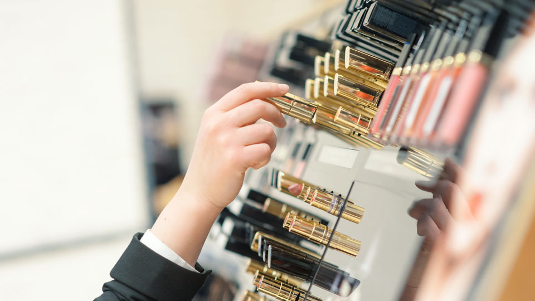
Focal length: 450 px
Estimate the distance from the camera to the makeup product at (471,81). I need it in inches. Answer: 10.8 in
Which is at a greater distance from the camera, the white shirt cuff at (164,250) or the lip gloss tube at (394,83)? Answer: the white shirt cuff
Range to the surface at (365,97) in inches? Answer: 15.9 in
Looking at this photo, what's the depth of the gold tube at (322,235) in inches? Answer: 16.0 in
Could you estimate how far the surface at (261,131) is from the camera in inches? Answer: 16.5 in
Is the surface at (376,181) at a shallower depth than the surface at (223,189)? Answer: yes
